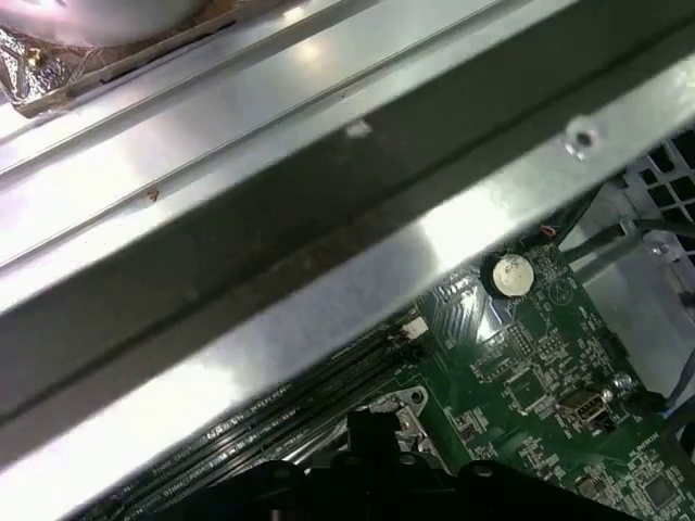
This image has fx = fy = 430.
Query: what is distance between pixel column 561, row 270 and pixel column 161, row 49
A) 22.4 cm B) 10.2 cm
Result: A) 22.4 cm
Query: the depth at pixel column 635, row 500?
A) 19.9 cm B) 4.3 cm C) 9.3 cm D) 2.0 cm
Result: A) 19.9 cm
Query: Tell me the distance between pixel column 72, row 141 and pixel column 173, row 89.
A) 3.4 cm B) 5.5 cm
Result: B) 5.5 cm
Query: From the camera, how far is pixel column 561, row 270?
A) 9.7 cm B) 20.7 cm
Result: B) 20.7 cm
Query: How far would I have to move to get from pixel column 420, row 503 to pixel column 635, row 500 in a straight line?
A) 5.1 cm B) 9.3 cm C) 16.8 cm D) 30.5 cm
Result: C) 16.8 cm
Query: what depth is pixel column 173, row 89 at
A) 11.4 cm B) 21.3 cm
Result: B) 21.3 cm
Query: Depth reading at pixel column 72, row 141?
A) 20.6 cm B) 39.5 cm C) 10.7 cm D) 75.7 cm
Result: A) 20.6 cm
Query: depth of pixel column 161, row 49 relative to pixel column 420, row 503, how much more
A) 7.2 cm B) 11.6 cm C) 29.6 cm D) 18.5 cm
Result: B) 11.6 cm
